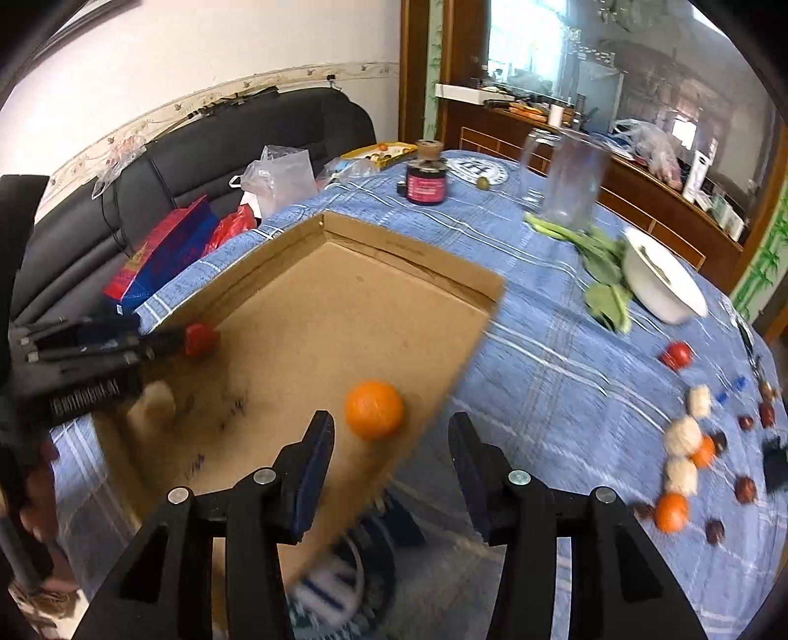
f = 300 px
Tell me the width of the orange in the real world. Tell me briefly.
Around 3.7 cm, I'd say.

Estimate the true distance between the red tomato at (200, 337) and the shallow cardboard box at (409, 251). Tell me briefly.
It's about 19.6 cm.

Estimate depth: the red tomato. Tell me briefly.
Its depth is about 20.7 cm.

